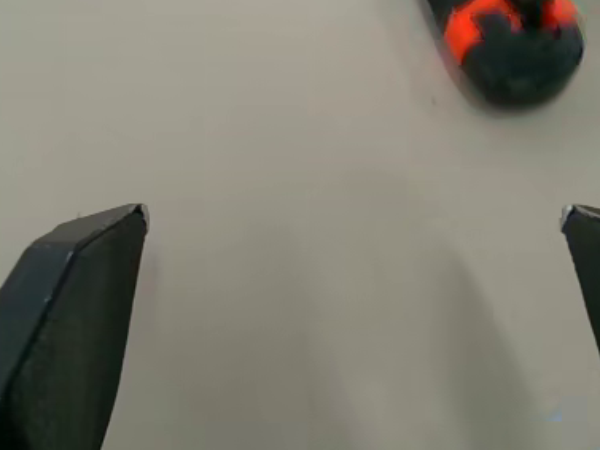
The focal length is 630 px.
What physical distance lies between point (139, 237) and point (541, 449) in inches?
3.42

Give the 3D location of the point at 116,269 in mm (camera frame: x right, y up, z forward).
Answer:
(-25, -6, 88)

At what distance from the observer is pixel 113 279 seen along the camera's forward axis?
87mm

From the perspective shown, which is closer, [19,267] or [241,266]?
[19,267]

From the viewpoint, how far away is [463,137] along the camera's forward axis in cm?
15.6

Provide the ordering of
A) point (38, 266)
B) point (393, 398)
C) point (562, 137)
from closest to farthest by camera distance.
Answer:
point (38, 266) < point (393, 398) < point (562, 137)

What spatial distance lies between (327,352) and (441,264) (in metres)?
0.03

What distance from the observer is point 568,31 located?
162 mm

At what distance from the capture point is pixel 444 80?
6.47 inches

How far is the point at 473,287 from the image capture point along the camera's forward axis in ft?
0.45

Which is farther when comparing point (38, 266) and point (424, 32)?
point (424, 32)

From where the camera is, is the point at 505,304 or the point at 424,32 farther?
the point at 424,32

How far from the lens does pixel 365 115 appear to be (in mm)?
156

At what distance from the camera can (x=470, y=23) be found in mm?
165

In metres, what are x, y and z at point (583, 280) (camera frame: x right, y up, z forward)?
(0.044, -0.009, 0.098)

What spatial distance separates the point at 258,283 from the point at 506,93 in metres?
0.08

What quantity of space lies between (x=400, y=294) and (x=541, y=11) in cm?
8.7

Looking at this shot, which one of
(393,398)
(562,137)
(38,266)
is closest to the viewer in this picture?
(38,266)

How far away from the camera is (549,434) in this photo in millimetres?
125

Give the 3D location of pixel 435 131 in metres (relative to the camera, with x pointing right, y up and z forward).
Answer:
(0.034, 0.023, 0.156)

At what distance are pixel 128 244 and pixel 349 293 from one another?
0.06m

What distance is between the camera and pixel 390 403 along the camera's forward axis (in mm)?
124
